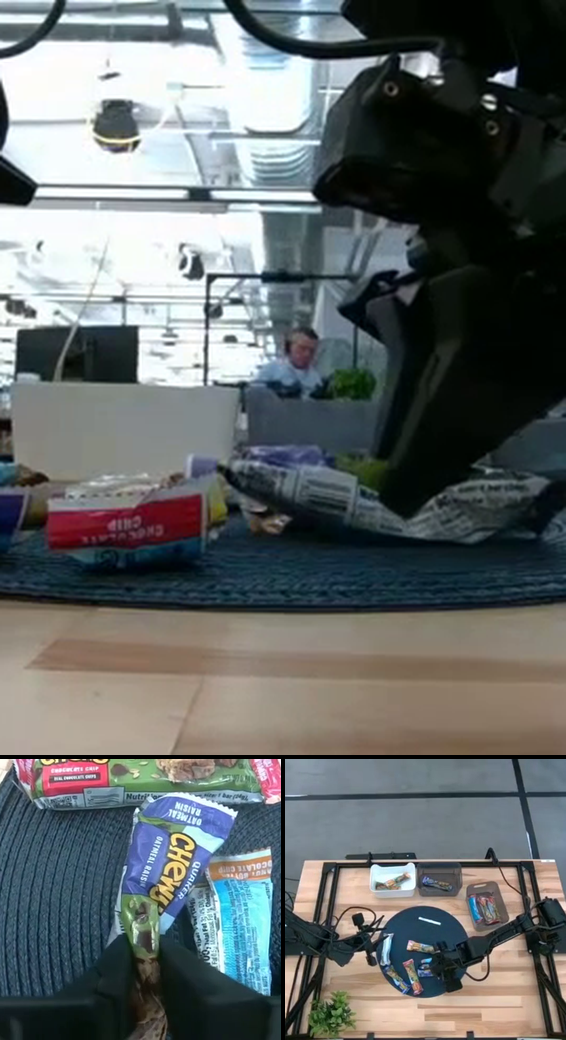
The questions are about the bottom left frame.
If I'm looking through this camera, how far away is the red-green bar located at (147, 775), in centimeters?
The depth is 12cm.
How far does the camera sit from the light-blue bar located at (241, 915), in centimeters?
It's roughly 11cm from the lens.
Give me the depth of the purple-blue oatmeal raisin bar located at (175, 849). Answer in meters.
That's 0.10m.
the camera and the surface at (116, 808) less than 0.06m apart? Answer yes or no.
No.
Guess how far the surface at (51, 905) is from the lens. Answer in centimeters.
12cm or so.
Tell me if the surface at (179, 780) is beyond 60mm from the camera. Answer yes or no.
Yes.
